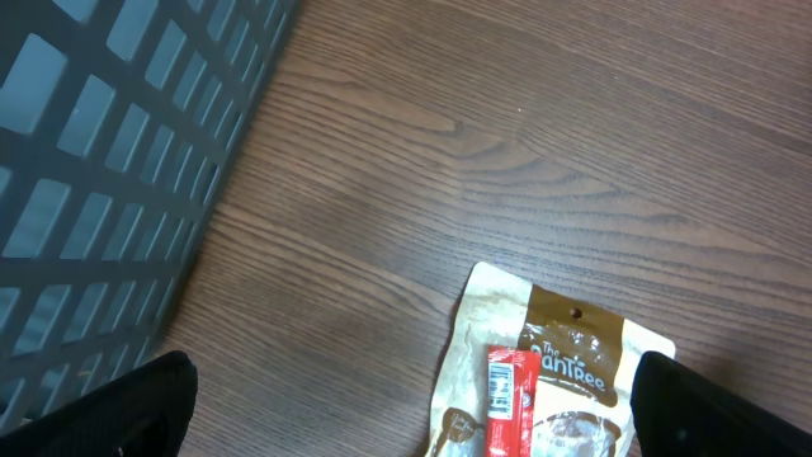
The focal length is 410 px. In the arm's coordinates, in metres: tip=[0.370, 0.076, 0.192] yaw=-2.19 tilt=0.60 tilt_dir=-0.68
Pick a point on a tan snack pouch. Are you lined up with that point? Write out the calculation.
Tan snack pouch: at (590, 343)
Spot straight below the gripper: (394, 318)
Error right in the image ≈ 0.132 m
Error up in the image ≈ -0.015 m
Image right, in the arm's axes = (cos(yaw), sin(yaw)) = (cos(-2.19), sin(-2.19)) = (-0.580, -0.814)
Image up, in the arm's axes = (-sin(yaw), cos(yaw)) = (0.814, -0.580)
Move = error right × image right + error up × image up = 0.132 × (-0.580, -0.814) + (-0.015) × (0.814, -0.580) = (-0.089, -0.099) m
Target = tip + move = (0.370, 0.076) + (-0.089, -0.099) = (0.281, -0.023) m
Distance to move = √((-0.089)² + (-0.099)²) = 0.133 m
Lined up (within 0.02 m)? 0.133 ≥ 0.02, so no
